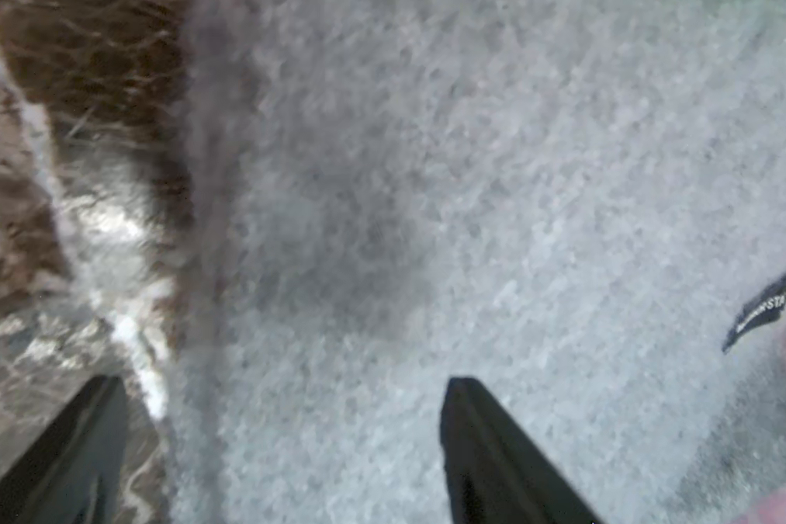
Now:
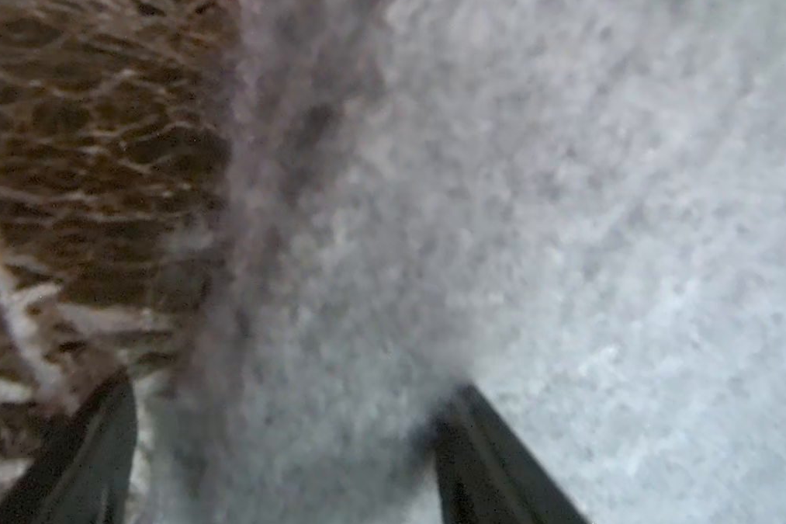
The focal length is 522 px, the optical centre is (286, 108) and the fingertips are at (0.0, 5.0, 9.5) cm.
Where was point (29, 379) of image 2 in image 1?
[66, 272]
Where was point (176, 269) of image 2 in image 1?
[181, 192]
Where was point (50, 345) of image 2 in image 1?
[84, 246]
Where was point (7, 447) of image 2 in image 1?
[43, 329]
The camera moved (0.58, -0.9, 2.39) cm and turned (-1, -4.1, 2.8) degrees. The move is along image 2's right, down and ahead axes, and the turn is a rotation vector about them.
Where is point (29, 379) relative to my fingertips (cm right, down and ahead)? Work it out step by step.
In image 1: (66, 272)
Lens distortion: small
Corrected for the turn = (66, 272) rotated by (1, 4.1, -2.8) degrees = (117, 267)
Shift in y = 267 - 379 = -112 px
Pixels from centre = 267 - 108 = 159 px
Depth = (focal length * move down - pixels from centre * move ahead) / shift = (522 * (-0.9) - 159 * 2.39) / (-112) = (-469.8 - 380.01) / (-112) = -849.81 / (-112) = 7.6 cm
Right of the camera ~ -3.7 cm
Down from the camera ~ 3.7 cm
Offset = (right, down, depth) - fingertips = (-3.7, 3.7, 7.6) - (0.0, 5.0, 9.5) = (-3.7, -1.3, -1.9) cm
Between the fingers? no
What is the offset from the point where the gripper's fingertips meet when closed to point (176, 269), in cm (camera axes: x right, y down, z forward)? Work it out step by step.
In image 1: (181, 192)
Lens distortion: small
Corrected for the turn = (181, 192) rotated by (1, 4.1, -2.8) degrees = (224, 186)
Shift in y = 186 - 269 = -83 px
Pixels from centre = 186 - 108 = 78 px
Depth = (focal length * move down - pixels from centre * move ahead) / shift = (522 * (-0.9) - 78 * 2.39) / (-83) = (-469.8 - 186.42) / (-83) = -656.22 / (-83) = 7.9 cm
Right of the camera = (x - centre x) * depth / focal length = (176 - 286) * 7.9 / 522 = -1.7 cm
Down from the camera = (y - centre y) * depth / focal length = (269 - 108) * 7.9 / 522 = 2.4 cm
Offset = (right, down, depth) - fingertips = (-1.7, 2.4, 7.9) - (0.0, 5.0, 9.5) = (-1.7, -2.6, -1.6) cm
Between the fingers? no
